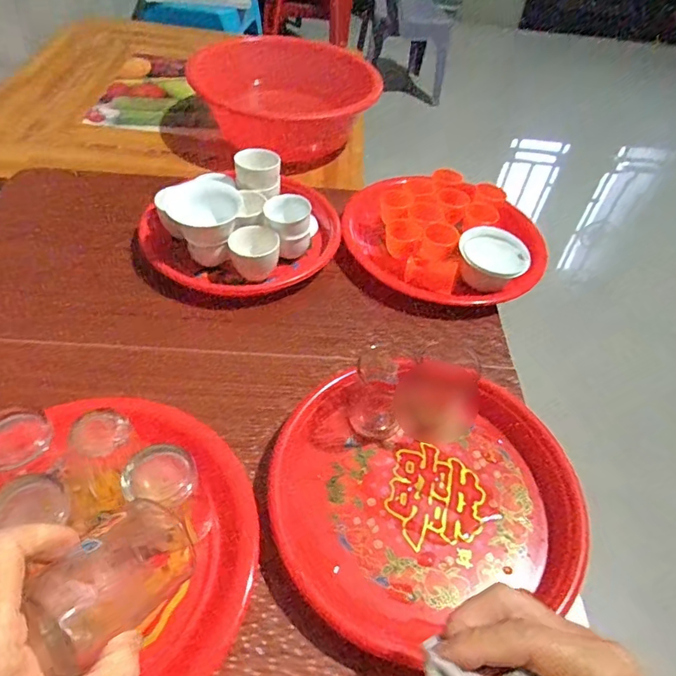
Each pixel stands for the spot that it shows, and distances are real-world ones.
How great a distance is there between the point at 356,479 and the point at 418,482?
5.5 centimetres

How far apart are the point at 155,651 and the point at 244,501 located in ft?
0.375

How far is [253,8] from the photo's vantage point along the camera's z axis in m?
1.458

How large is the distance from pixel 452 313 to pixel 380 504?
0.795 ft

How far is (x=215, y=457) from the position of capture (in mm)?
418

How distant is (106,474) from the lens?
35.9 centimetres

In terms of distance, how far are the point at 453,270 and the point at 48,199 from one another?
1.713 ft

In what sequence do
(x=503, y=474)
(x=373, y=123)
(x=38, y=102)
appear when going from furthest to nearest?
(x=373, y=123), (x=38, y=102), (x=503, y=474)

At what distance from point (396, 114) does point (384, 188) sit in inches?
45.93

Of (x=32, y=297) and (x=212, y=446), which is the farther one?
(x=32, y=297)

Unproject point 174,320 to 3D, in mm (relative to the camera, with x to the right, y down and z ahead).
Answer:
(-184, -20, 561)

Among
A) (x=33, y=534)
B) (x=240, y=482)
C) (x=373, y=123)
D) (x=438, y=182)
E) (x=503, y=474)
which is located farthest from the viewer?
(x=373, y=123)

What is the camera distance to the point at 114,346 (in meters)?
0.508

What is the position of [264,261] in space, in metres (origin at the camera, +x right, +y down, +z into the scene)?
(-0.084, -0.088, 0.572)

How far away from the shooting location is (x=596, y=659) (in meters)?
0.223

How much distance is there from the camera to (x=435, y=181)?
64.6 cm

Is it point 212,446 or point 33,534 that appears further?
point 212,446

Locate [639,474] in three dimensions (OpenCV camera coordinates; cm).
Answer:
(27.4, 12.4, 45.2)

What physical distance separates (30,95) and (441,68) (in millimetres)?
1600

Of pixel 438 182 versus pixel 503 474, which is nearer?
pixel 503 474

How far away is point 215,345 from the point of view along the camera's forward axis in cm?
54.8

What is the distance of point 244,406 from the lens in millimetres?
493

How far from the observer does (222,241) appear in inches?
22.07
